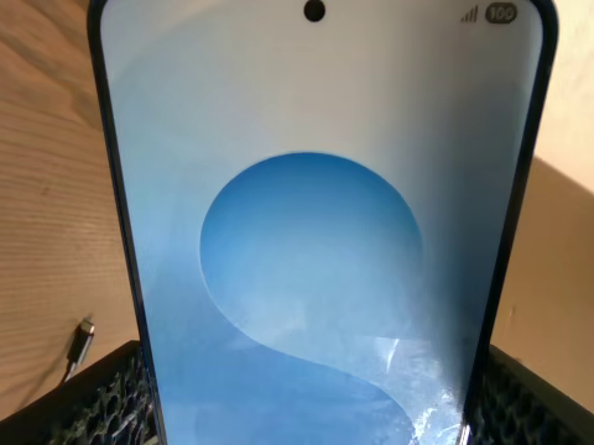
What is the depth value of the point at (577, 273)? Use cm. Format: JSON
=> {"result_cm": 80.3}
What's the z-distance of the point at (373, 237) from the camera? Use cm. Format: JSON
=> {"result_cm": 7.6}
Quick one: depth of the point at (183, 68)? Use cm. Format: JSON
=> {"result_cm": 6.8}
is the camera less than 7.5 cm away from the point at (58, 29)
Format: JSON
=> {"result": false}
